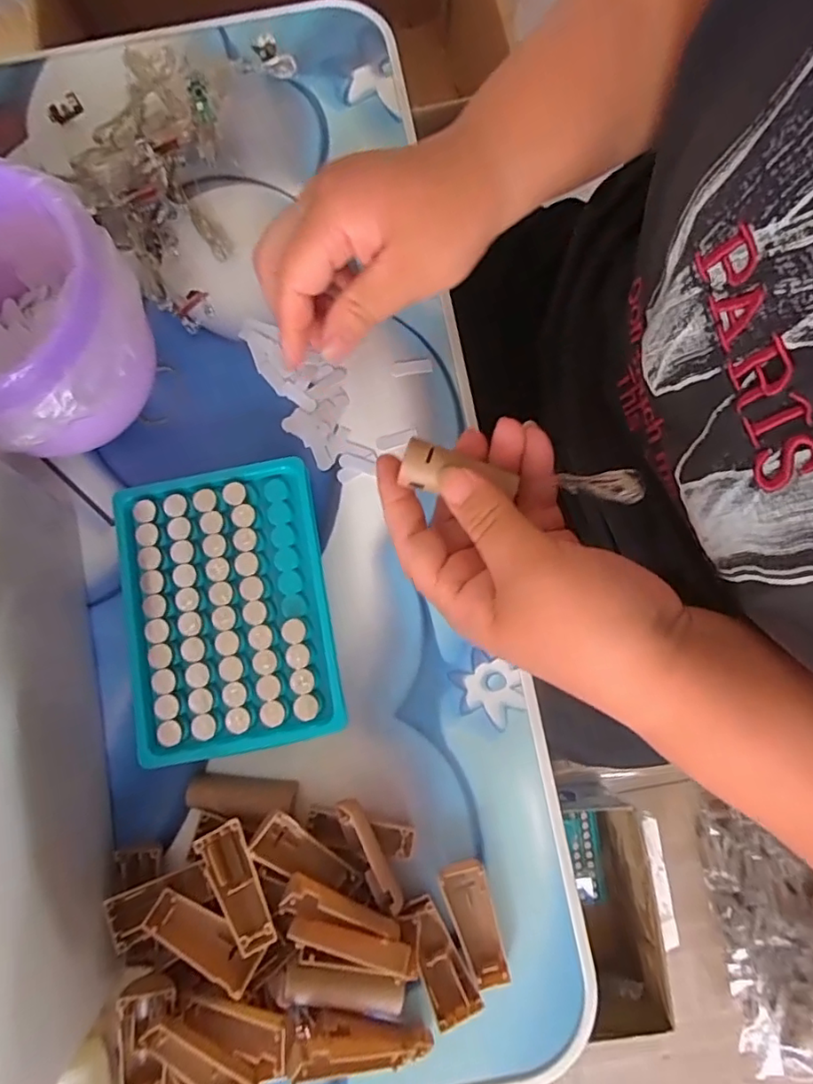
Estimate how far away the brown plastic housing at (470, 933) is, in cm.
25.5
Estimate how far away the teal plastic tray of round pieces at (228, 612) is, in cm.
27.6
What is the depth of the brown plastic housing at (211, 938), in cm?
24.0
